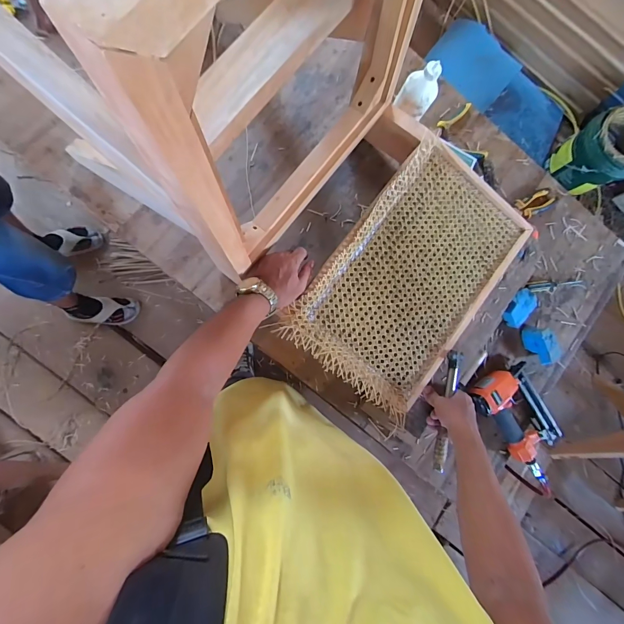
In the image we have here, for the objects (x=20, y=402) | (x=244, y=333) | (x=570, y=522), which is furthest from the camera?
(x=570, y=522)

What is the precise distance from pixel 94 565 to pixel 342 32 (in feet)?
2.450

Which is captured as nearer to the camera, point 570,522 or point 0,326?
point 0,326

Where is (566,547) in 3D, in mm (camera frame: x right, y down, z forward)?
(1274, 1178, 1725)

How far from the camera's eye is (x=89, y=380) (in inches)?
51.93

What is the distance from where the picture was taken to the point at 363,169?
82.3 cm

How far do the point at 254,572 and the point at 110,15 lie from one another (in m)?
0.310

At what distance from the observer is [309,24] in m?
0.484

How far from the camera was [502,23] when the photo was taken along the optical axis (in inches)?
62.20

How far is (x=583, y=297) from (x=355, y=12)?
854 mm

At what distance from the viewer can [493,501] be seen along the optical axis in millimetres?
501

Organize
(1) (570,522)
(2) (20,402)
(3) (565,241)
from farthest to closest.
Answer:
(1) (570,522), (2) (20,402), (3) (565,241)

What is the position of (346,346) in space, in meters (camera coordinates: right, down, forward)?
(0.067, 0.066, 0.663)

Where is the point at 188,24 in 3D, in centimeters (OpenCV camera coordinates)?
(-7.5, -17.6, 21.1)

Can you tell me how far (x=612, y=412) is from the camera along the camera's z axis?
1.743 meters

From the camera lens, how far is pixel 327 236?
789mm

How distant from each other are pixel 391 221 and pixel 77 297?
44.74 inches

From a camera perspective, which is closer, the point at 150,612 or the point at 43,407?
the point at 150,612

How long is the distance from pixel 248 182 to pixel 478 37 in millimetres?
1560

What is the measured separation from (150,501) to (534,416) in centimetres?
89.2

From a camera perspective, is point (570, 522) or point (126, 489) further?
point (570, 522)

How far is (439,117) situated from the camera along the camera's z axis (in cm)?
85.0

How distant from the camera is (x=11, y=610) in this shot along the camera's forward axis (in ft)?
0.417
